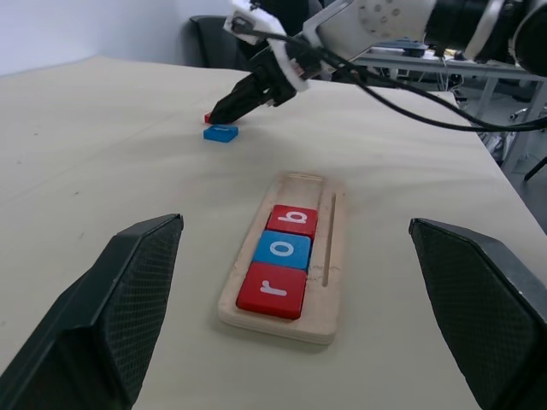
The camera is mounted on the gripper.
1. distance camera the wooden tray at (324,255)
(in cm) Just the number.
22.9
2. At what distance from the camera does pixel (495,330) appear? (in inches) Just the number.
2.6
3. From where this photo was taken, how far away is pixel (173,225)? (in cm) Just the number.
9.5
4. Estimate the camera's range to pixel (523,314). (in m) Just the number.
0.059
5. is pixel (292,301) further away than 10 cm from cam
Yes
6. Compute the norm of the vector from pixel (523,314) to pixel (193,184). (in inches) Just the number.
11.5
